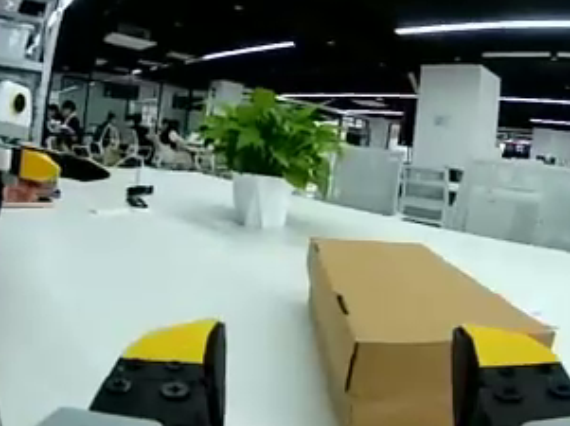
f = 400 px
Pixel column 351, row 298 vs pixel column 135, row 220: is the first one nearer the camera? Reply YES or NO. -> YES
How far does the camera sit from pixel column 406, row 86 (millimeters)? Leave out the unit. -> 4694
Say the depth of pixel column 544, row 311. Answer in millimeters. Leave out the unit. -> 504
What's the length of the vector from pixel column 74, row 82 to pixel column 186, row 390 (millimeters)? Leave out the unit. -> 6383
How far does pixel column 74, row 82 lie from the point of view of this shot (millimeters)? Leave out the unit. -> 5248
